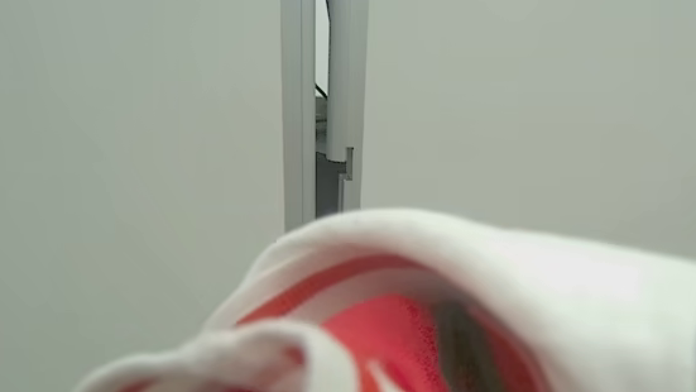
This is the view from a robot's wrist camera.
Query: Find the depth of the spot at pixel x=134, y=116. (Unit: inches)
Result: 23.0 inches or so.
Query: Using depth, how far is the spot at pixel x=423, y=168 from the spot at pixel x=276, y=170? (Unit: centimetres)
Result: About 15.6 centimetres, straight-line.
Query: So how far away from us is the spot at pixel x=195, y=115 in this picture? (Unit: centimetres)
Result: Its depth is about 59.6 centimetres.
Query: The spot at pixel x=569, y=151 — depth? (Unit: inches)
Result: Close to 27.9 inches.
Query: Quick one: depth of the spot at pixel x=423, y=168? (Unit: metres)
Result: Roughly 0.668 metres from the viewpoint.
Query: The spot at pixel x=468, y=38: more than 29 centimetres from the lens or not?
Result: Yes.
